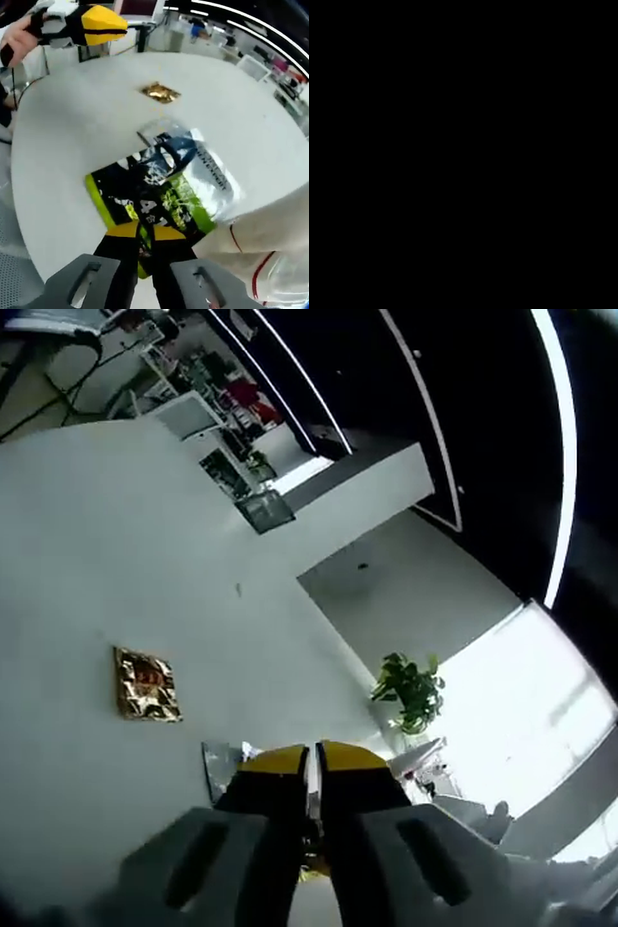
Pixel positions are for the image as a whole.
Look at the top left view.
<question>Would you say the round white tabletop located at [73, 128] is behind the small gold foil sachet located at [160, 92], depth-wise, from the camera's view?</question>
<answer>No</answer>
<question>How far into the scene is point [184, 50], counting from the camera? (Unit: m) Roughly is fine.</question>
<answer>2.09 meters</answer>
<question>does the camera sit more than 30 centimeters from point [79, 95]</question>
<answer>No</answer>
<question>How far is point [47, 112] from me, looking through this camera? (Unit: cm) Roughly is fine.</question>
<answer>18 centimeters</answer>
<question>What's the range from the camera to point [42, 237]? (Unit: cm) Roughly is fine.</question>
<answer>8 centimeters</answer>
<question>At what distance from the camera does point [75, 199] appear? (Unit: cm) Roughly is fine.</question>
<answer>12 centimeters</answer>
